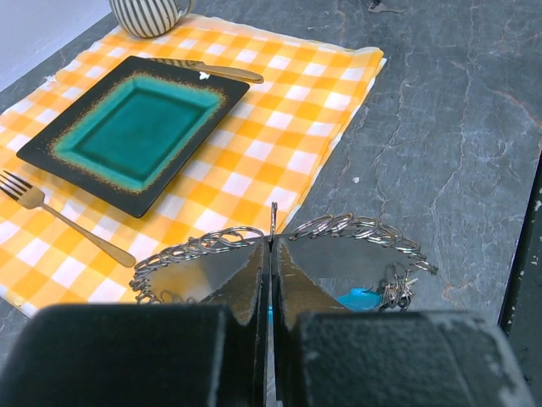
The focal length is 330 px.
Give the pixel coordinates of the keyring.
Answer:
(339,227)

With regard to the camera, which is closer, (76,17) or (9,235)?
(9,235)

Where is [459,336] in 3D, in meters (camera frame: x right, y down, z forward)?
(0.018, 0.013, 0.032)

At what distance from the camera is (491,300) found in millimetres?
261

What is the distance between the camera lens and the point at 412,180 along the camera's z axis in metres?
0.329

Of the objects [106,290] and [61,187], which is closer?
[106,290]

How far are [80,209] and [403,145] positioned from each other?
0.355 m

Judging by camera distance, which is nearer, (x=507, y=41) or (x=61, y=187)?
(x=61, y=187)

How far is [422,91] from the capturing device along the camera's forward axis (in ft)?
1.291

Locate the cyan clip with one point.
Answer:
[360, 298]

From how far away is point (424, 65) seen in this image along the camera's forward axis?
1.373 ft

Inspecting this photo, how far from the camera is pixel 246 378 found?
0.055 meters

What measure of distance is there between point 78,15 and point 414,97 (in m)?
0.590

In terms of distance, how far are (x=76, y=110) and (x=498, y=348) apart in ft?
1.623

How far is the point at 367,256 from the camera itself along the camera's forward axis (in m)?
0.160

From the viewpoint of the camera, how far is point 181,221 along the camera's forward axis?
32.9 cm

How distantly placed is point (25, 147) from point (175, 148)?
0.183 m

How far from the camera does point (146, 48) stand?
0.511m

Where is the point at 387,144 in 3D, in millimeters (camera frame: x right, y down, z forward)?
(120, -64, 357)
